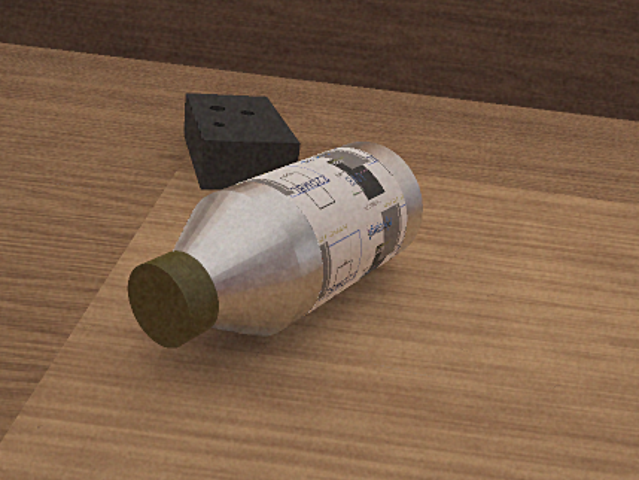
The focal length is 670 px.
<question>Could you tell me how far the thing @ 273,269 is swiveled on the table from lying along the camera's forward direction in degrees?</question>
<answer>32</answer>
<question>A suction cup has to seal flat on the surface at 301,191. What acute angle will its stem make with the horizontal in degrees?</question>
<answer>73</answer>
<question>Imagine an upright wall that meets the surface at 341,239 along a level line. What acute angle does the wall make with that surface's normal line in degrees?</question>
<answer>65</answer>
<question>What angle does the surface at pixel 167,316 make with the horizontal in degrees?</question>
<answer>90</answer>
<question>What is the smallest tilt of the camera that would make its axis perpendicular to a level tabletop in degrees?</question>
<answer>63</answer>
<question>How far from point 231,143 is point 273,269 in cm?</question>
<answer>15.5</answer>
